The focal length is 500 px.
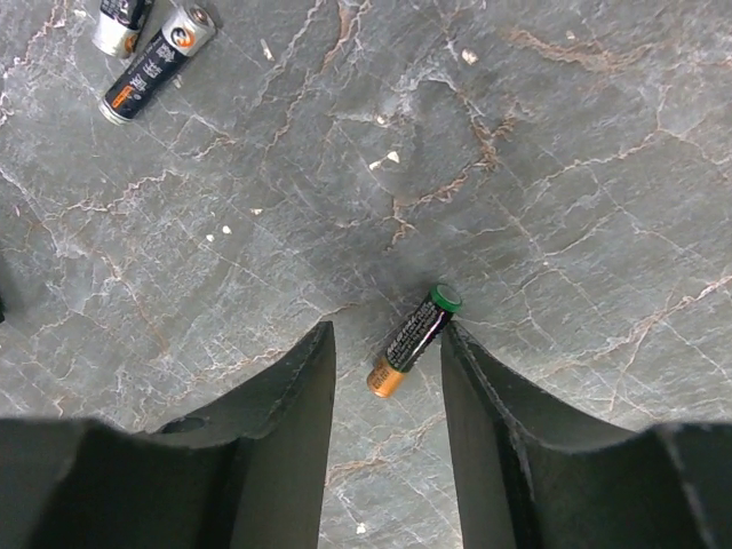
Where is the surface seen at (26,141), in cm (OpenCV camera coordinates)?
(-11.3, -4.4, 17.0)

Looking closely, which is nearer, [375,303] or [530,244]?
[530,244]

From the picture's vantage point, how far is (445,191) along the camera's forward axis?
0.438ft

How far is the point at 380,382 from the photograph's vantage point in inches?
6.30

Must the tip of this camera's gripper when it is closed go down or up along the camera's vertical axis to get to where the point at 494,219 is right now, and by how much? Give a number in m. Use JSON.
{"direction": "up", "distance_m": 0.032}

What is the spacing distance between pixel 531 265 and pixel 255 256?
0.085 m

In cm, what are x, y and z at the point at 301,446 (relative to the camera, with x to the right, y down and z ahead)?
(-1.2, 3.1, 9.0)

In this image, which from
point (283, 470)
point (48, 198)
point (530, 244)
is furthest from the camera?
point (48, 198)

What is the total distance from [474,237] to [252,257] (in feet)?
0.235

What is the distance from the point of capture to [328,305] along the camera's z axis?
0.161 meters

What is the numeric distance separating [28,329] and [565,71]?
22.2 centimetres

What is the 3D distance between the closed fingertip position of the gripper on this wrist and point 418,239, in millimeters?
29

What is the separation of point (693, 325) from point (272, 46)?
0.135m

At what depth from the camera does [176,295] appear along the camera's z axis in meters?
0.179

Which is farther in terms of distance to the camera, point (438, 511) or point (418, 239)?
point (438, 511)

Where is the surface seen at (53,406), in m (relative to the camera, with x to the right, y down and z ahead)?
(-0.140, 0.059, 0.229)

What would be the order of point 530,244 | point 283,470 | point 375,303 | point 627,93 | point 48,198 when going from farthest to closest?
point 48,198 → point 375,303 → point 530,244 → point 627,93 → point 283,470

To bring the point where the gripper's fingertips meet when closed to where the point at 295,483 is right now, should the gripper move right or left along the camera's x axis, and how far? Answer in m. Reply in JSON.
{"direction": "left", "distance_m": 0.019}

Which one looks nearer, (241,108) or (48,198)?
(241,108)

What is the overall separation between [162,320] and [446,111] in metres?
0.127

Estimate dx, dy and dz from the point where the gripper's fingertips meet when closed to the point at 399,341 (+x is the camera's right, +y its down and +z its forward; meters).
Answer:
(0.004, 0.004, 0.005)

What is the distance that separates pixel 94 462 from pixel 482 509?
6.6 cm

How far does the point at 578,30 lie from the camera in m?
0.109

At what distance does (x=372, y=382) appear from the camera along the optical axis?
6.41 inches

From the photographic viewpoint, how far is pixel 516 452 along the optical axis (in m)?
0.060

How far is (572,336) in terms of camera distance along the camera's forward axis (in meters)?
0.139

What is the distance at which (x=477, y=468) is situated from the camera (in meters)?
0.086
